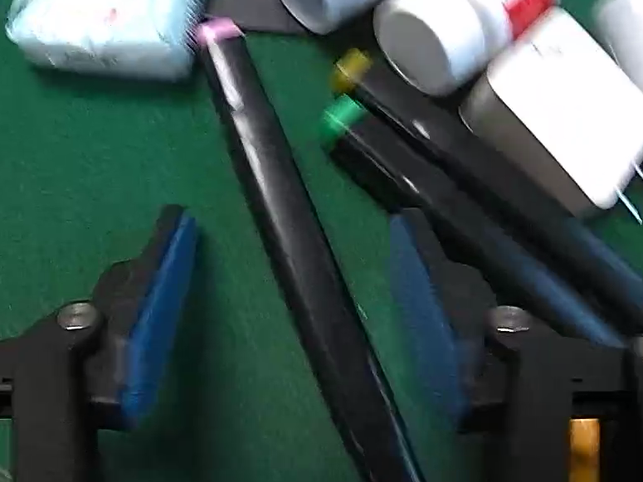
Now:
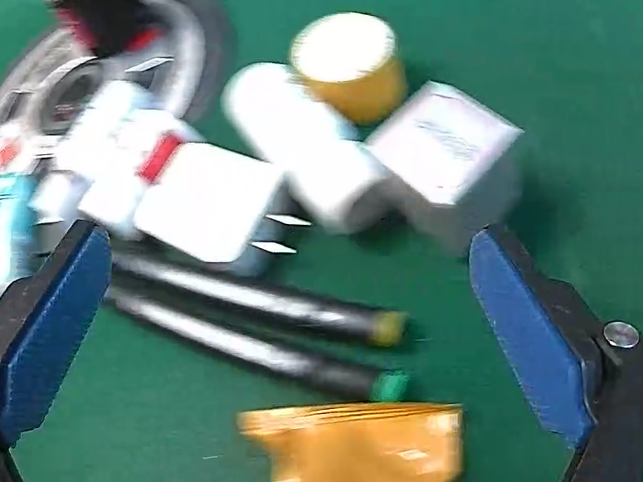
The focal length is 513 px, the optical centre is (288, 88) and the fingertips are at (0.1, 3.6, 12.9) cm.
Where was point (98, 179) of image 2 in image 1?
out of view
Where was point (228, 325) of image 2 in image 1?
[567, 277]
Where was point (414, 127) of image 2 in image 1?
out of view
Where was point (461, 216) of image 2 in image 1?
out of view
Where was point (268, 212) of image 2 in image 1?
[635, 160]
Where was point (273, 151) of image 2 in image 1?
out of view
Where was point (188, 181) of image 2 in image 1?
[565, 65]
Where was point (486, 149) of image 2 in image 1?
out of view
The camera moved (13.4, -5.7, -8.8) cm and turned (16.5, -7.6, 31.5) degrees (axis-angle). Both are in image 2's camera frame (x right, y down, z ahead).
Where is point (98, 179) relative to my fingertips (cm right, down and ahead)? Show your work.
Same point in image 1: out of view, so can't triangulate
Estimated depth ≈ 22.7 cm
Right of the camera ≈ -9.0 cm
Down from the camera ≈ 4.3 cm
Offset = (right, down, depth) - fingertips = (-9.0, 4.3, 22.7) - (0.1, 3.6, 12.9) = (-9.1, 0.7, 9.8) cm
Is that point where the fingertips would close? no
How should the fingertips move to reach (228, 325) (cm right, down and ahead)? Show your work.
Same point in image 1: (567, 277)
Lens distortion: too large to triangulate
Estimated depth ≈ 17.7 cm
Right of the camera ≈ -2.3 cm
Down from the camera ≈ 8.9 cm
Offset = (right, down, depth) - fingertips = (-2.3, 8.9, 17.7) - (0.1, 3.6, 12.9) = (-2.4, 5.3, 4.8) cm
Is that point where the fingertips would close? no
